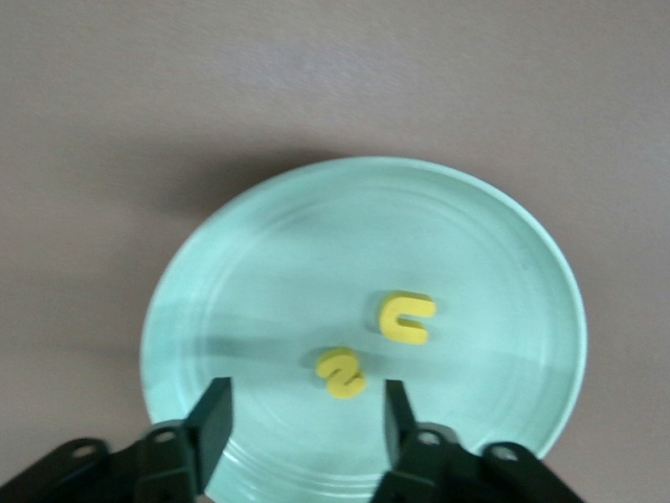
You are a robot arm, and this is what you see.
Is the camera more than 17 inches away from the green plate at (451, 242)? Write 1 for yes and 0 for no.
0
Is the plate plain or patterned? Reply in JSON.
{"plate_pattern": "plain"}
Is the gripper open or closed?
The gripper is open.
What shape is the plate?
The plate is round.
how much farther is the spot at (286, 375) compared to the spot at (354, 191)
1.3 inches.
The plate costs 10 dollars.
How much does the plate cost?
The plate costs 10 dollars.
